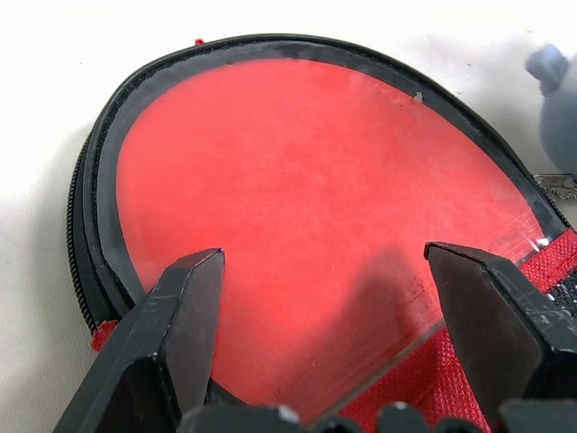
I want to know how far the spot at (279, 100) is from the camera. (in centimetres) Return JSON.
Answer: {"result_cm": 14.8}
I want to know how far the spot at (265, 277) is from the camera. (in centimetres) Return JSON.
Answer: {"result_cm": 10.8}
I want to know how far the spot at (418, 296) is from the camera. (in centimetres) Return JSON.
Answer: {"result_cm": 11.5}
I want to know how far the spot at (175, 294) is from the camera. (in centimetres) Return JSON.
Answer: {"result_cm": 7.0}
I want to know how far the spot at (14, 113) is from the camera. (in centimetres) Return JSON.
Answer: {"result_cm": 14.3}
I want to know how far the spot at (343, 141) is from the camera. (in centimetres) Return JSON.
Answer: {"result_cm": 14.6}
